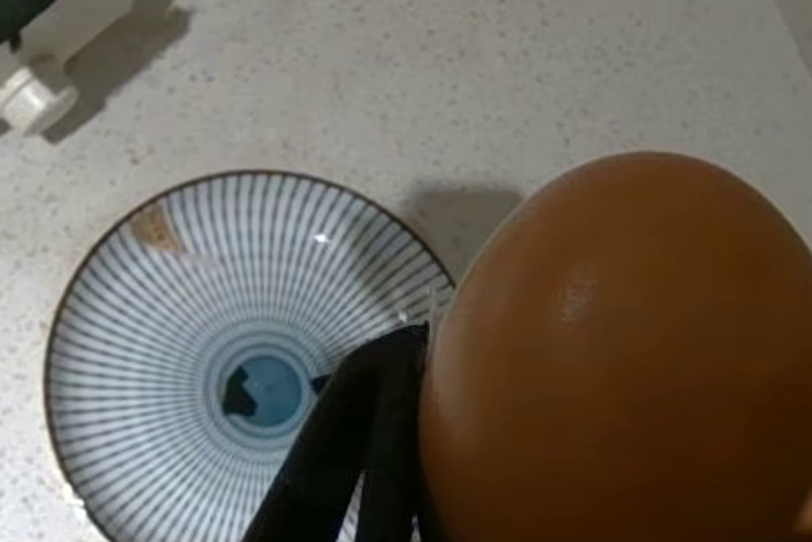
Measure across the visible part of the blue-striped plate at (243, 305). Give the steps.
Actual size ≈ 16.1 cm
Edges: (82, 505), (340, 187)
Size in pixels = √((340 - 82)² + (505 - 187)²) = 409 px
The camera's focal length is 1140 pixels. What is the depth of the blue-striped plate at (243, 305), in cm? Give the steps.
Depth = focal length × actual size / size in pixels = 1140 × 16.1 / 409 = 44.9 cm
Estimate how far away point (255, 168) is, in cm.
46.8
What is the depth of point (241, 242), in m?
0.453
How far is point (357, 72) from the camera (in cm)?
48.5
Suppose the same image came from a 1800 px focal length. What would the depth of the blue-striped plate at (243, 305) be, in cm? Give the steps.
Depth = focal length × actual size / size in pixels = 1800 × 16.1 / 409 = 70.9 cm
